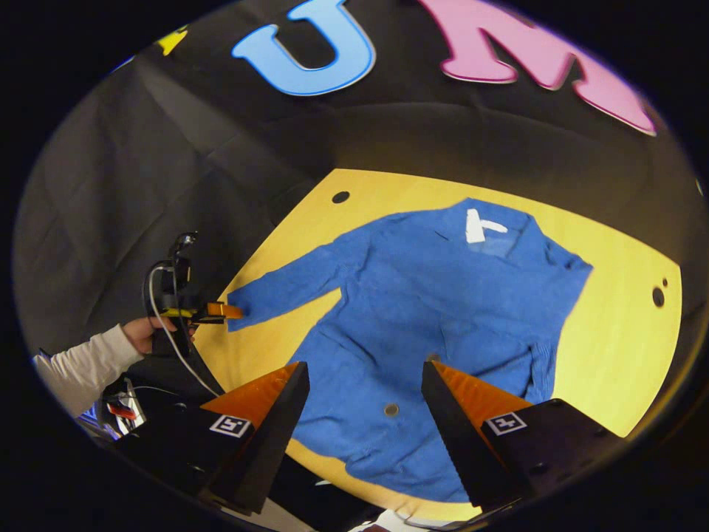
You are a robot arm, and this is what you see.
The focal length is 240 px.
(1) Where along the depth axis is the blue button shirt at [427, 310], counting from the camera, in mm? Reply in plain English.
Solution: The blue button shirt at [427, 310] appears at a camera distance of 373 mm.
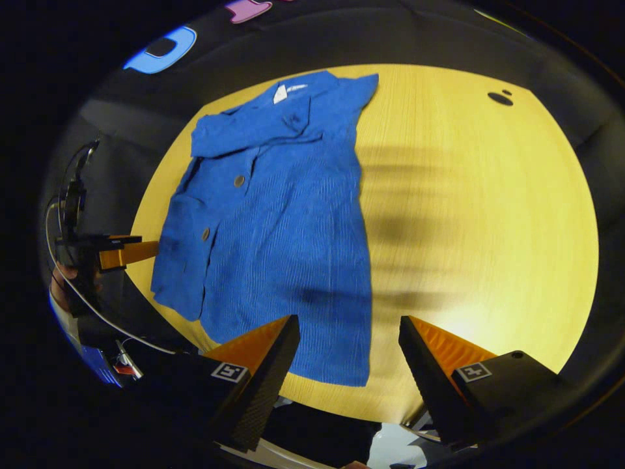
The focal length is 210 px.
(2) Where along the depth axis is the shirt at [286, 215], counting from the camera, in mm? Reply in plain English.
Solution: The shirt at [286, 215] appears at a camera distance of 256 mm.
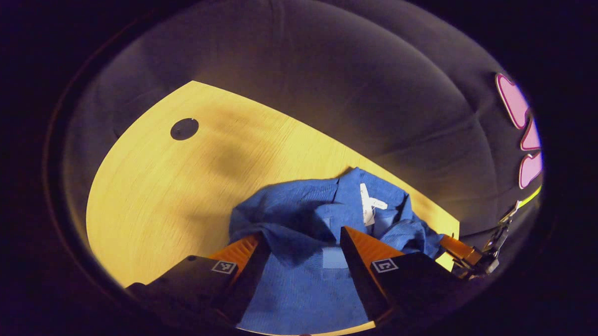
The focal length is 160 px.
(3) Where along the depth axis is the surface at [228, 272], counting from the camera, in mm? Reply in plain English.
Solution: The surface at [228, 272] appears at a camera distance of 61 mm.
